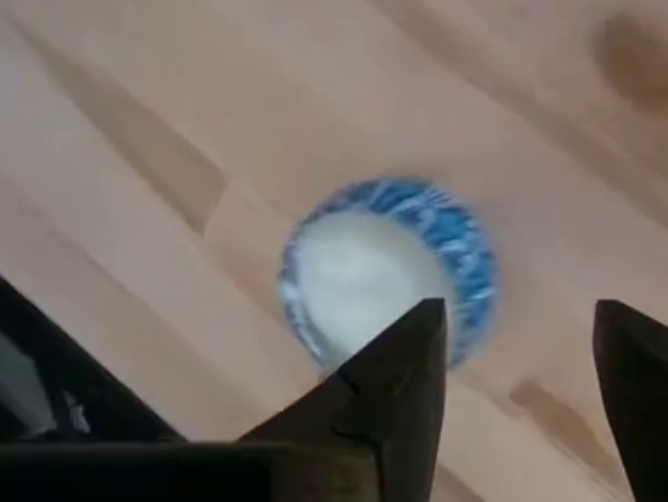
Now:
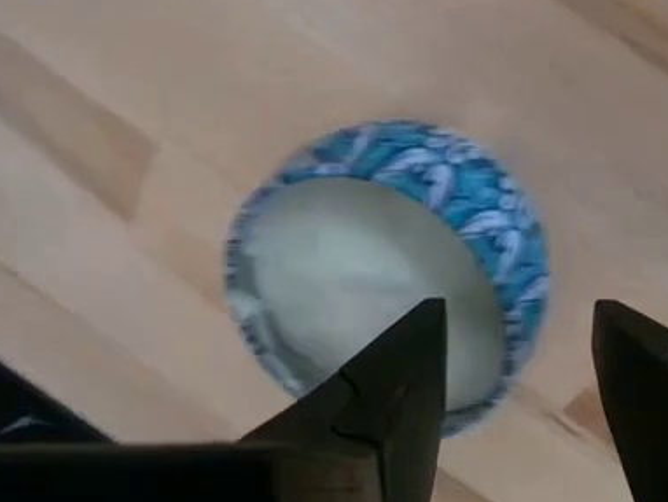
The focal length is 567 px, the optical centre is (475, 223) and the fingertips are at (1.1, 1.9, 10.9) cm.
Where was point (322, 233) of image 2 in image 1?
[348, 248]
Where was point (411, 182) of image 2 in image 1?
[408, 219]
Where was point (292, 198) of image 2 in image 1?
[330, 223]
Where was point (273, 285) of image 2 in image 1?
[309, 282]
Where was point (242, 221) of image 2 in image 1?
[295, 235]
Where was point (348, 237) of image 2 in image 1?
[365, 252]
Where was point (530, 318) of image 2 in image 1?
[479, 311]
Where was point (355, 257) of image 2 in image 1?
[368, 268]
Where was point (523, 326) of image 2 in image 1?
[474, 314]
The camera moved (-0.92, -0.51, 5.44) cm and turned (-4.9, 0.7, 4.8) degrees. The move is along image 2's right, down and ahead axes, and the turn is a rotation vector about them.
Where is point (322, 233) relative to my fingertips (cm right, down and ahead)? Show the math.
Same point in image 1: (348, 248)
Lens distortion: small
Without the rotation = (348, 248) rotated by (4.9, -0.7, -4.8) degrees = (341, 210)
Disparity in y = 210 − 233 = -23 px
Pixels from centre = 210 − 223 = -13 px
Depth = (focal length × move down − pixels from centre × move ahead) ÷ disparity = (567 × (-0.51) − (-13) × 5.44) ÷ (-23) = (-289.17 − (-70.72)) ÷ (-23) = -218.45 ÷ (-23) = 9.5 cm
Right of the camera = (x − centre x) × depth ÷ focal length = (322 − 475) × 9.5 ÷ 567 = -2.6 cm
Down from the camera = (y − centre y) × depth ÷ focal length = (233 − 223) × 9.5 ÷ 567 = 0.2 cm
From the fingertips = (right, down, depth) − fingertips = (-2.6, 0.2, 9.5) − (1.1, 1.9, 10.9) = (-3.7, -1.7, -1.4) cm
Would closing now pinch that exact spot? no
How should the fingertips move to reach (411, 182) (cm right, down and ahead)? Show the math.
Same point in image 1: (408, 219)
Lens distortion: small
Without the rotation = (408, 219) rotated by (4.9, -0.7, -4.8) degrees = (399, 176)
Disparity in x = 399 − 411 = -12 px
Pixels from centre = 399 − 475 = -76 px
Depth = (focal length × move right − pixels from centre × move ahead) ÷ disparity = (567 × (-0.92) − (-76) × 5.44) ÷ (-12) = (-521.64 − (-413.44)) ÷ (-12) = -108.2 ÷ (-12) = 9.0 cm
Right of the camera = (x − centre x) × depth ÷ focal length = (411 − 475) × 9.0 ÷ 567 = -1.0 cm
Down from the camera = (y − centre y) × depth ÷ focal length = (182 − 223) × 9.0 ÷ 567 = -0.7 cm
From the fingertips = (right, down, depth) − fingertips = (-1.0, -0.7, 9.0) − (1.1, 1.9, 10.9) = (-2.1, -2.6, -1.9) cm
Would closing now pinch that exact spot? no
